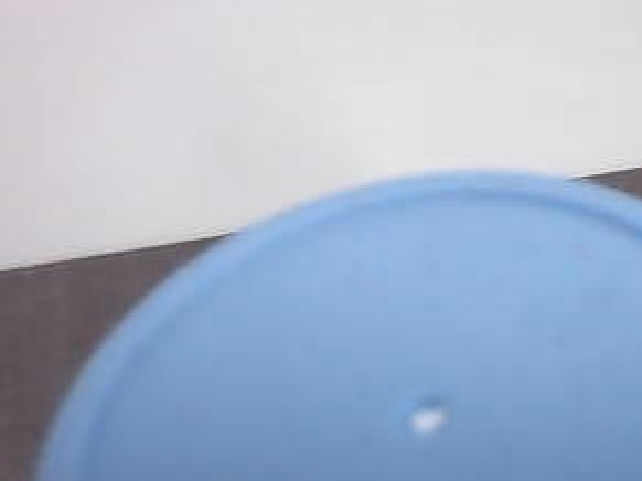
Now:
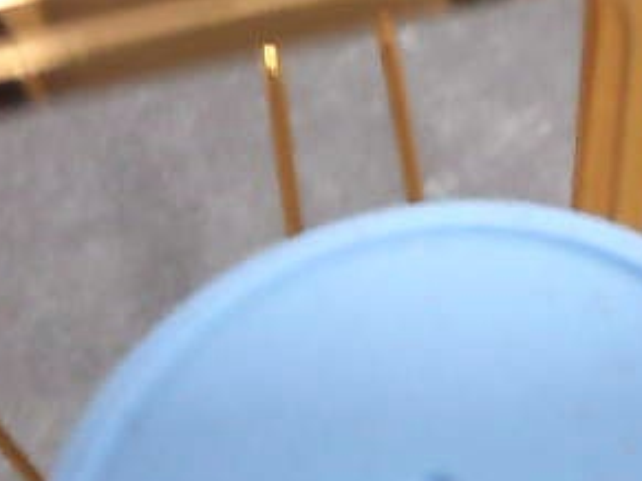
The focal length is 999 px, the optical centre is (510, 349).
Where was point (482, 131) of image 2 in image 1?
out of view
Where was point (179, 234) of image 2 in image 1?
out of view
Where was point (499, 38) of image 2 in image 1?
hidden
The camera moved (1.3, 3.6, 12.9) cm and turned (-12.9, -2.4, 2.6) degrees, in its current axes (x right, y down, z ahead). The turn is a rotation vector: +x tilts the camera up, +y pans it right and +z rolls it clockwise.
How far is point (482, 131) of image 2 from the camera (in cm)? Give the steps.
In image 1: out of view, so can't triangulate
Depth ≈ 36.5 cm
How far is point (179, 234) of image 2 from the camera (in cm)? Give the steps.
In image 1: out of view, so can't triangulate
Depth ≈ 33.5 cm
